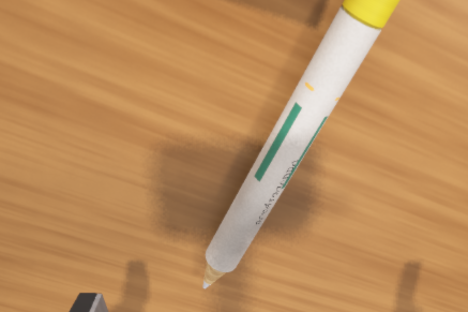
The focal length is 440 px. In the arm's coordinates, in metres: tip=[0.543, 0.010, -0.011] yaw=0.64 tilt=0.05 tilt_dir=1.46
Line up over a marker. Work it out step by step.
Marker: at (305, 113)
Where the gripper would land: (288, 198)
Offset right in the image ≈ 0.005 m
Offset up in the image ≈ 0.042 m
Image right, in the arm's axes = (cos(yaw), sin(yaw)) = (cos(0.64), sin(0.64)) = (0.802, 0.597)
Image up, in the arm's axes = (-sin(yaw), cos(yaw)) = (-0.597, 0.802)
Move = offset right * image right + offset up * image up = 0.005 * (0.802, 0.597) + 0.042 * (-0.597, 0.802) = (-0.021, 0.037) m
Target = tip + move = (0.543, 0.010) + (-0.021, 0.037) = (0.522, 0.047) m
Length of the move = sqrt((-0.021)^2 + 0.037^2) = 0.043 m
Lined up to begin with (within 0.02 m)? 0.043 >= 0.02, so no
